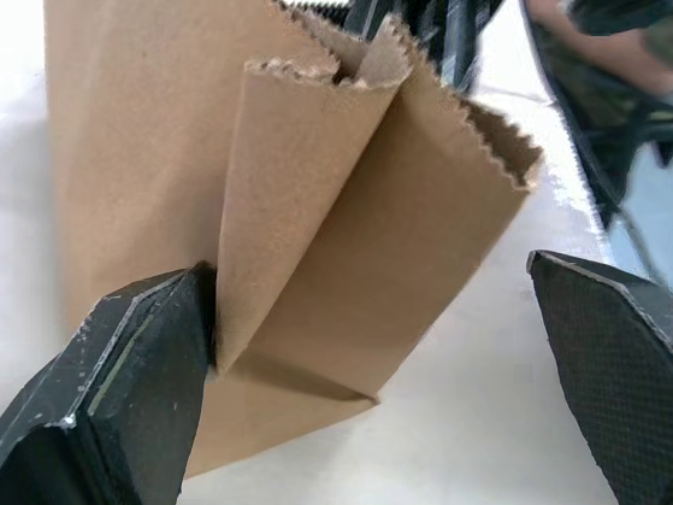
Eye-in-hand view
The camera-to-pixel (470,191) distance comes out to 78 millimetres.
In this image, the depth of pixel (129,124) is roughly 99 millimetres.
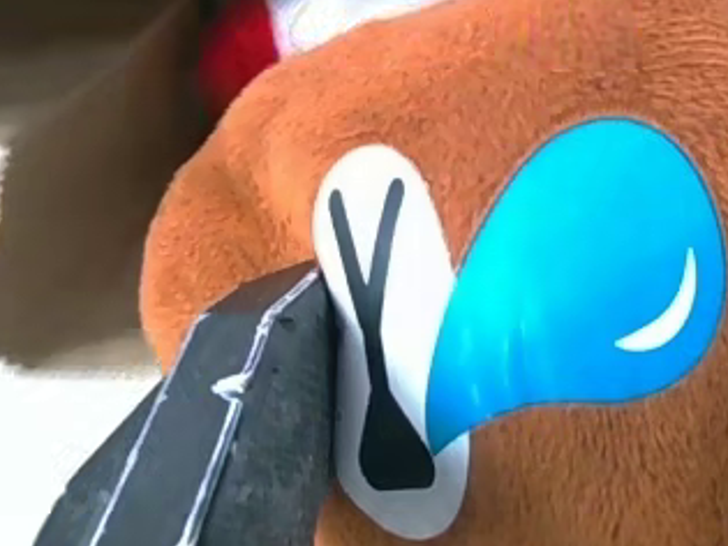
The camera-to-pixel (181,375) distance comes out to 77 millimetres.
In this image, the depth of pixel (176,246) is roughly 113 millimetres.
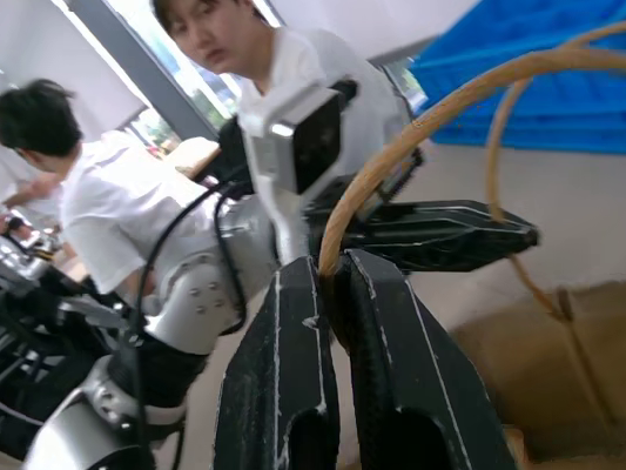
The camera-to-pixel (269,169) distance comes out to 222 millimetres.
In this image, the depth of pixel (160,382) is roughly 285 millimetres.
